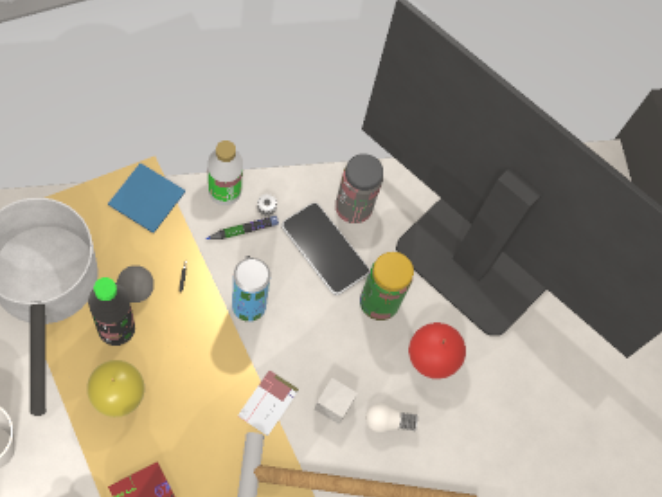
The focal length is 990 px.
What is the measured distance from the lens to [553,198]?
132.8 centimetres

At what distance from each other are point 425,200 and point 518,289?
0.206 m

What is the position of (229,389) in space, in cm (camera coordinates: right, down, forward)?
(-15.1, 21.1, 146.8)

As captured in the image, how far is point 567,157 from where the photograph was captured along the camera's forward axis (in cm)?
124.7

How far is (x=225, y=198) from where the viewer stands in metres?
1.568

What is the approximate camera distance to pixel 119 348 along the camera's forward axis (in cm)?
147.4

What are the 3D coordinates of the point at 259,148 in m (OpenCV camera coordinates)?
(-0.192, -0.269, 2.685)

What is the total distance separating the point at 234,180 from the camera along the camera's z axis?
4.992 feet

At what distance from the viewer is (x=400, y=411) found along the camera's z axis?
4.874 feet

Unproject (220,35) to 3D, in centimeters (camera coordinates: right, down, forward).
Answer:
(-31.3, -60.2, 281.5)

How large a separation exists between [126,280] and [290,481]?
0.383 meters

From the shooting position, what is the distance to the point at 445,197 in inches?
60.05

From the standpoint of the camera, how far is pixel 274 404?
4.809 ft

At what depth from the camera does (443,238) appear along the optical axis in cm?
159.6
